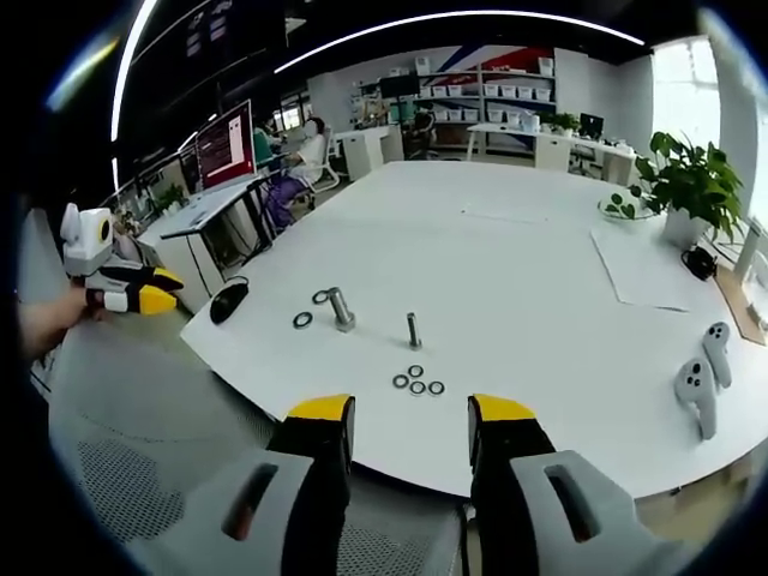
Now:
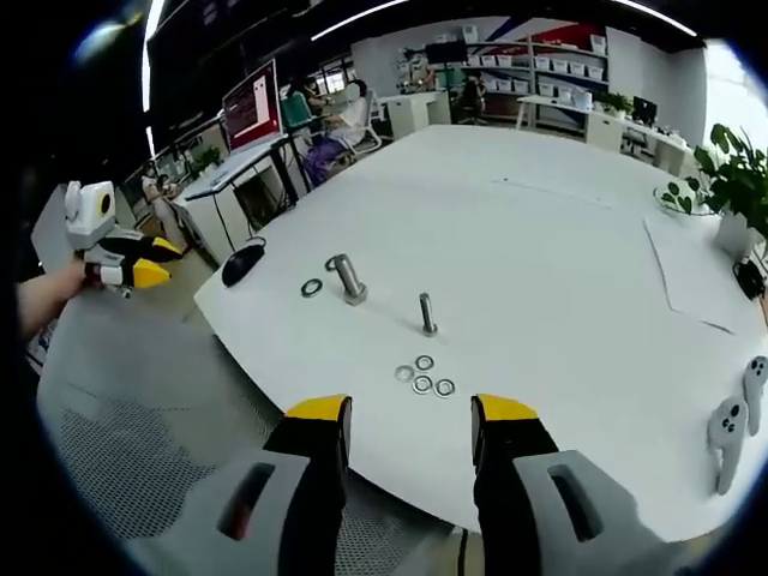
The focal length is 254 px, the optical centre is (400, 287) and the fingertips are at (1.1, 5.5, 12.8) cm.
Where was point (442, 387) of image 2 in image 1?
[434, 388]
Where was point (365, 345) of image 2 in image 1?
[361, 362]
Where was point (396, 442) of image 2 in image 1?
[402, 437]
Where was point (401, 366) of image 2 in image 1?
[397, 376]
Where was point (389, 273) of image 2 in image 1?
[375, 300]
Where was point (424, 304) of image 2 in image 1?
[411, 322]
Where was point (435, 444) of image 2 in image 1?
[435, 434]
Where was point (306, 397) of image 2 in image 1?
[309, 397]
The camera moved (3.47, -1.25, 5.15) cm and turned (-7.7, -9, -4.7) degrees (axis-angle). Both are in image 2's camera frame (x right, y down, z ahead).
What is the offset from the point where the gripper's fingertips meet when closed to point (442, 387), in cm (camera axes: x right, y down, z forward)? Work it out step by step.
Match in image 1: (434, 388)
Lens distortion: small
With the camera's turn undone = (434, 388) rotated by (7.7, 9, 4.7) degrees = (466, 357)
Shift in y = 357 - 387 = -30 px
Pixels from centre = 357 - 287 = 70 px
Depth = (focal length * move down - pixels from centre * move ahead) / shift = (254 * (-1.25) - 70 * 5.15) / (-30) = (-317.5 - 360.5) / (-30) = -678 / (-30) = 22.6 cm
Right of the camera ~ 3.9 cm
Down from the camera ~ 9.4 cm
Offset = (right, down, depth) - fingertips = (3.9, 9.4, 22.6) - (1.1, 5.5, 12.8) = (2.8, 3.9, 9.8) cm
Would the fingertips close on that exact spot? no
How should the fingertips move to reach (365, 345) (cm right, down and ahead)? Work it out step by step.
Match in image 1: (361, 362)
Lens distortion: small
With the camera's turn undone = (361, 362) rotated by (7.7, 9, 4.7) degrees = (397, 324)
Shift in x = 397 - 365 = 32 px
Pixels from centre = 397 - 400 = -3 px
Depth = (focal length * move right - pixels from centre * move ahead) / shift = (254 * 3.47 - (-3) * 5.15) / 32 = (881.38 - (-15.45)) / 32 = 896.83 / 32 = 28.0 cm
Right of the camera ~ -4.0 cm
Down from the camera ~ 6.5 cm
Offset = (right, down, depth) - fingertips = (-4.0, 6.5, 28.0) - (1.1, 5.5, 12.8) = (-5.1, 1.0, 15.2) cm
Would the fingertips close on that exact spot? no
